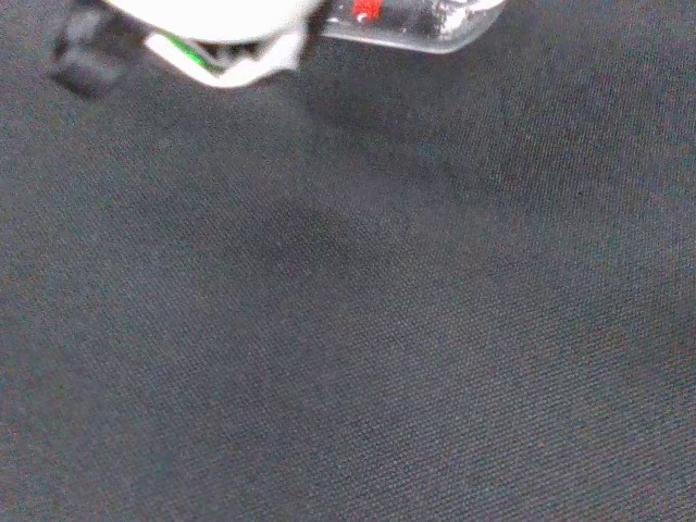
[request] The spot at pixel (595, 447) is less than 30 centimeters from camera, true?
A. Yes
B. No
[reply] A
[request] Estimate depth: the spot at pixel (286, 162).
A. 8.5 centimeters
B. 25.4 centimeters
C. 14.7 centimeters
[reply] C
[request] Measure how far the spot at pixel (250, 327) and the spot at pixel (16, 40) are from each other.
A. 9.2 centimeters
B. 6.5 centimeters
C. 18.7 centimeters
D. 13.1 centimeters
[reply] A
